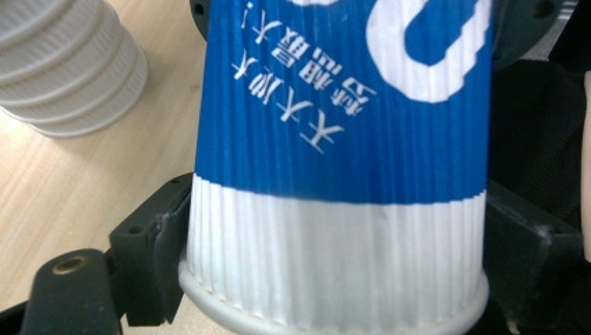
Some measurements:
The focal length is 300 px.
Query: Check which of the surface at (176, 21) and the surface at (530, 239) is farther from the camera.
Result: the surface at (176, 21)
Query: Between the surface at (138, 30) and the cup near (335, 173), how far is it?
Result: 0.213 m
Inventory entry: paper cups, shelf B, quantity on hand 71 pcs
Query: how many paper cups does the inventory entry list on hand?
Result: The entry lists 71 pcs on hand.
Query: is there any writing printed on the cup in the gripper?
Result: Yes, there's white writing.
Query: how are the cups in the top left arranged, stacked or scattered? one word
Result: Stacked
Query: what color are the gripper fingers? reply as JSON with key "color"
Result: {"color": "black"}
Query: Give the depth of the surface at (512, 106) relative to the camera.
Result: 0.227 m
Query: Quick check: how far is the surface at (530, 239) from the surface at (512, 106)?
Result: 0.210 m
